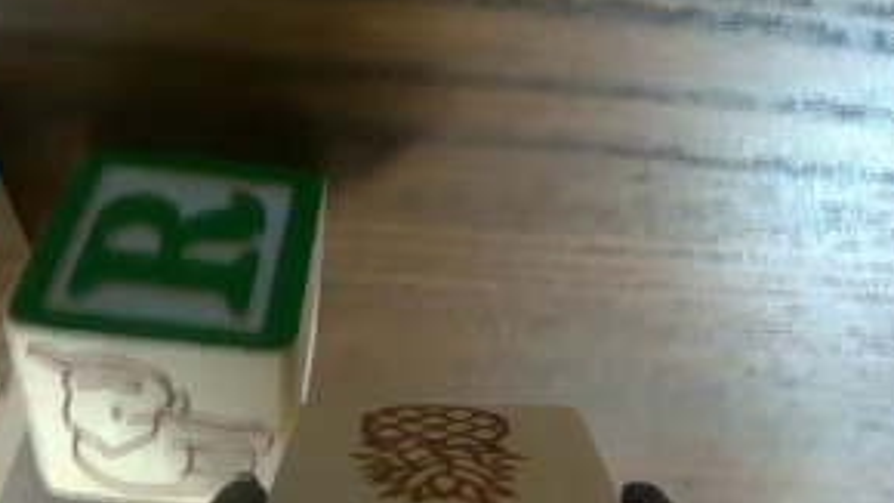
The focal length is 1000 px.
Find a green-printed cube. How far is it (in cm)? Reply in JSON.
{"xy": [161, 313], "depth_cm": 10.2}
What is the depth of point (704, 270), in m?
0.134
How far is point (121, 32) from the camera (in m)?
0.112
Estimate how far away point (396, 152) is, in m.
0.122
